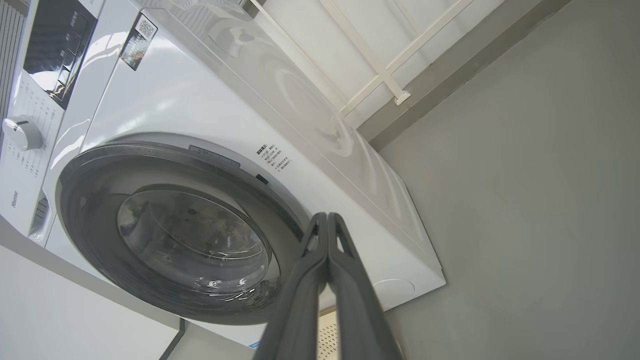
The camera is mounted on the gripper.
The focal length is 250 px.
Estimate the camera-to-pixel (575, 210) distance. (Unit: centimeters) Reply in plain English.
That's 43.1 centimeters.
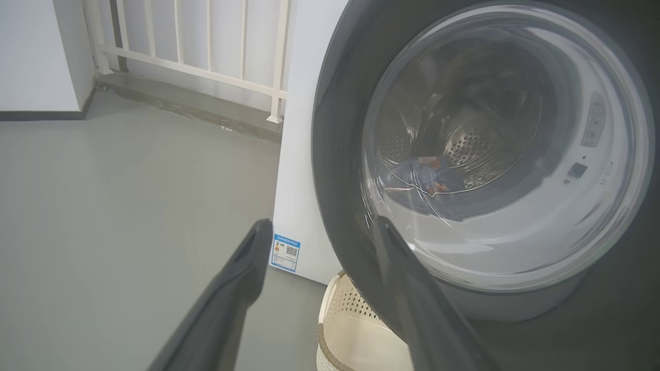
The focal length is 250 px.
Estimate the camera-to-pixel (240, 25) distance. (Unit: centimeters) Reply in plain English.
That's 105.0 centimeters.
